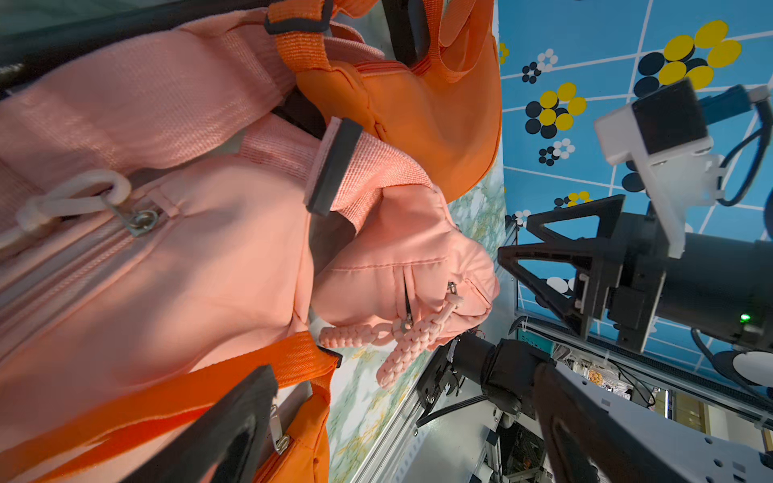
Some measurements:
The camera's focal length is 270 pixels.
[INFO] fingertip-to-strap seen at (125, 423) lateral offset: left 11.2 centimeters
[INFO] Own-frame vertical gripper shift toward the strap seen at (125, 423): down
